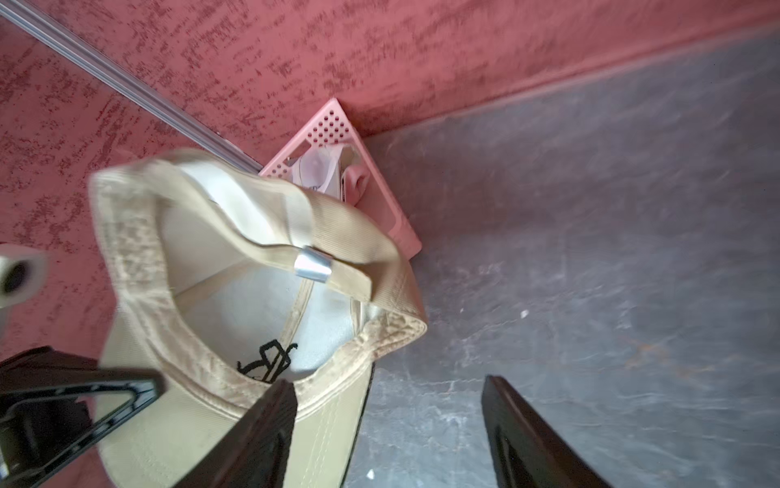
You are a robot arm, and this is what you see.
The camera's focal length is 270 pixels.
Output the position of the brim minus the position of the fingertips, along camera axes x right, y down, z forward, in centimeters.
-15.5, 8.1, 9.1

